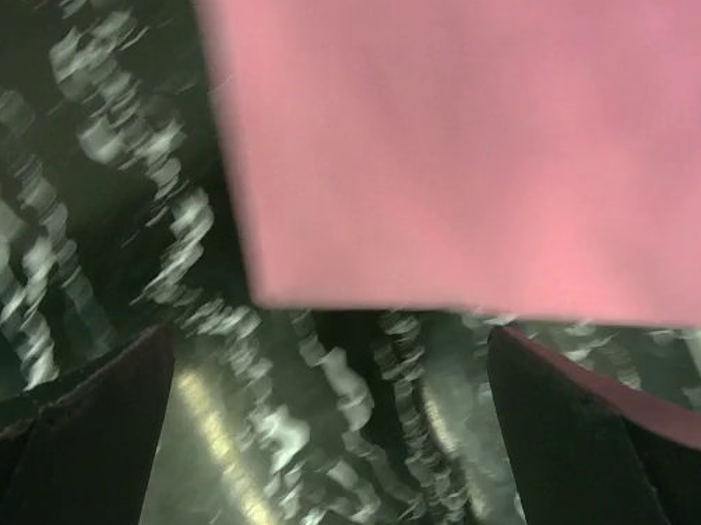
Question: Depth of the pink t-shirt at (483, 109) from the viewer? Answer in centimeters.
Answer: approximately 22.6 centimeters

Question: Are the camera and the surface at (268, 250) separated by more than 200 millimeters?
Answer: yes

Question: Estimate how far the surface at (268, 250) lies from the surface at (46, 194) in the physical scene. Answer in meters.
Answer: approximately 0.167 meters

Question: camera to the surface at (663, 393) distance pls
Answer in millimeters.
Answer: approximately 340 millimeters

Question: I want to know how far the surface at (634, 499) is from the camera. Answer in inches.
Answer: approximately 3.1 inches

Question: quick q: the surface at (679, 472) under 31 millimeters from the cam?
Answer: no

